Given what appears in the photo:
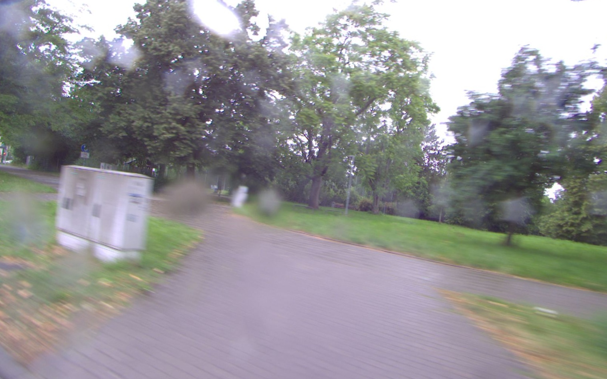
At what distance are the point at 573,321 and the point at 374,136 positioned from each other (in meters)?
40.9

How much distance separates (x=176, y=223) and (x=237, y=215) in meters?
5.63

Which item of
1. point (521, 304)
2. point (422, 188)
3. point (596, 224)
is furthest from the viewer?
point (422, 188)

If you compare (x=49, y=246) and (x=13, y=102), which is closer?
(x=49, y=246)

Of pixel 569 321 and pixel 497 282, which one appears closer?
pixel 569 321

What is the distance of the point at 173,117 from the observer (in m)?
21.2

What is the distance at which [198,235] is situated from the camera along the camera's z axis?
9.19m

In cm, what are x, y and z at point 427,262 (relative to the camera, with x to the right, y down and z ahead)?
(283, 160, 889)

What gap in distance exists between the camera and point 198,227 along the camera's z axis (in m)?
10.6

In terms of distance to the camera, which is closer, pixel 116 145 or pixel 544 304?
pixel 544 304

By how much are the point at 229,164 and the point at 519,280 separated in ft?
62.6

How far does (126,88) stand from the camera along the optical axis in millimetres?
24040

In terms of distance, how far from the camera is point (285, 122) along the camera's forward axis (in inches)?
1300

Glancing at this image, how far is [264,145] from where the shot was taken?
30.0m

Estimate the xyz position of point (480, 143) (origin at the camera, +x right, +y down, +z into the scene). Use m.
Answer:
(6.19, -1.56, 13.75)

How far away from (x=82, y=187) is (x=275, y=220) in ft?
25.5

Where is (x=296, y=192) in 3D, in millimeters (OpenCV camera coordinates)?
(-825, 423, 50591)

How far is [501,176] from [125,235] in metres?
10.5

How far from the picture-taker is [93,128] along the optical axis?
78.4 ft

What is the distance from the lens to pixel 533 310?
5.23 m

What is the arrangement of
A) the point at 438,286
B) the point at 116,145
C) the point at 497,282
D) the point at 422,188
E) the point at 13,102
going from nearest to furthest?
1. the point at 438,286
2. the point at 497,282
3. the point at 13,102
4. the point at 116,145
5. the point at 422,188

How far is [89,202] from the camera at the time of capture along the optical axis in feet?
20.9

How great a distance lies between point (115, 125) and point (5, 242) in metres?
16.2
